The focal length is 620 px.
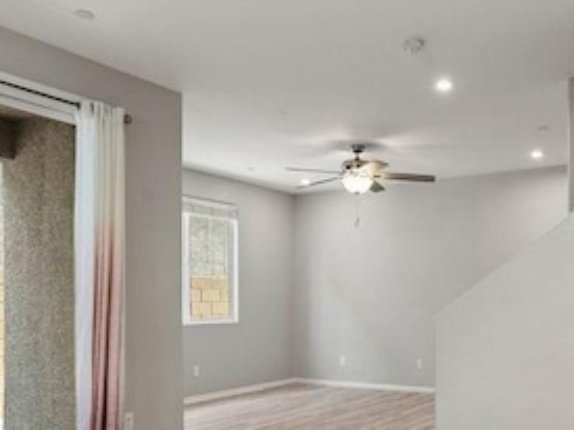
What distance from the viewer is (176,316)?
5.09m

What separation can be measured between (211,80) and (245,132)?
55.9 inches

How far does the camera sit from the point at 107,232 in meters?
4.50

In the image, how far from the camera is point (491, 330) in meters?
3.40

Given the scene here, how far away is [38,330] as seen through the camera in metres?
4.55

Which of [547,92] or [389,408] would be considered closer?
[547,92]

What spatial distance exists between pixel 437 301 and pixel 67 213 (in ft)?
16.7

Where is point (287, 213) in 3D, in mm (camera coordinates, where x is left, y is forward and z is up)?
(-45, 9503, -16)

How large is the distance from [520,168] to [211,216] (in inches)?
158

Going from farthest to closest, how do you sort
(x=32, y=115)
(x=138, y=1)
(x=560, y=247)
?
1. (x=32, y=115)
2. (x=138, y=1)
3. (x=560, y=247)

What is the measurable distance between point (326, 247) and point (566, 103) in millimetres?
4715

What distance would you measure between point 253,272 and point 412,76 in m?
4.77

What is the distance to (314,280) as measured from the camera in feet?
30.5

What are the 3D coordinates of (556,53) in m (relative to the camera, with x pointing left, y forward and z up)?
(-1.85, 4.15, 1.10)

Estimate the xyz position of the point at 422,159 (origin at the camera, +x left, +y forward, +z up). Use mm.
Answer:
(-1635, 7307, 641)

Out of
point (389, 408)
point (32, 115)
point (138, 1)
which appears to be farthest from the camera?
point (389, 408)

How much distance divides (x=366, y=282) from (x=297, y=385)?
5.94 ft

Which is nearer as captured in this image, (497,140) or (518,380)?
(518,380)

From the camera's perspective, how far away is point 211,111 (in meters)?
5.76

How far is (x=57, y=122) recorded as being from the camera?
183 inches

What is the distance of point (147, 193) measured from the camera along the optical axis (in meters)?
5.01

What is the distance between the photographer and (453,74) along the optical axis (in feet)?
15.0

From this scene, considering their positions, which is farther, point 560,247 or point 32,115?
point 32,115
